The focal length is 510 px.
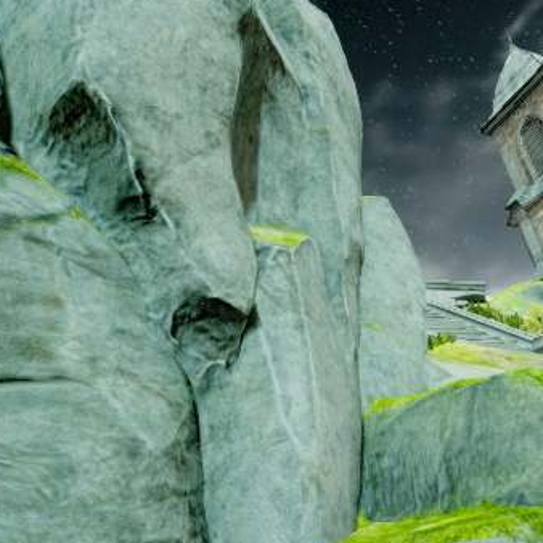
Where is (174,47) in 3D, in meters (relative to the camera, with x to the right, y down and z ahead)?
(-0.51, -1.26, 3.12)

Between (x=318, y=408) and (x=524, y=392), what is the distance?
1216 mm

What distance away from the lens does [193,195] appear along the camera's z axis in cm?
293

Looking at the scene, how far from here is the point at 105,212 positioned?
2.83m

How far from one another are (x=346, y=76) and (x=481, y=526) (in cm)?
522

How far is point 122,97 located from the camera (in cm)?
281

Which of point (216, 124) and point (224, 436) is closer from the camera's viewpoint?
point (224, 436)

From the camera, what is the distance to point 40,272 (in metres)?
2.29

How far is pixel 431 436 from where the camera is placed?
10.4ft

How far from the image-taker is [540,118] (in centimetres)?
2685

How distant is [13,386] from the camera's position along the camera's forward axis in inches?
81.7

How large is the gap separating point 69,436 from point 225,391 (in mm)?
930

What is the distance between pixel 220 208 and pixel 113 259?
676 millimetres

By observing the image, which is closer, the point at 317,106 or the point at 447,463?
the point at 447,463

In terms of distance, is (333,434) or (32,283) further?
(333,434)

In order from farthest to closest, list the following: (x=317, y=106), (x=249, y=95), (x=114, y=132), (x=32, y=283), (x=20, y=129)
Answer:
(x=317, y=106)
(x=249, y=95)
(x=20, y=129)
(x=114, y=132)
(x=32, y=283)

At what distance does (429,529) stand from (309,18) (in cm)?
516

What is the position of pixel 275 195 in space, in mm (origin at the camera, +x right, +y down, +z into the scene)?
(65, -610, 4240)

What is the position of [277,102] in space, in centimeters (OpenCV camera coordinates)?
(8, -141, 442)

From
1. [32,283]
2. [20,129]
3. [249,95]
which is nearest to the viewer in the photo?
[32,283]

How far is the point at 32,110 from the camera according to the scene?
2929 millimetres

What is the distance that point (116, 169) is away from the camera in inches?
109

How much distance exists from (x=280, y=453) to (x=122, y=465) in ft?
2.81
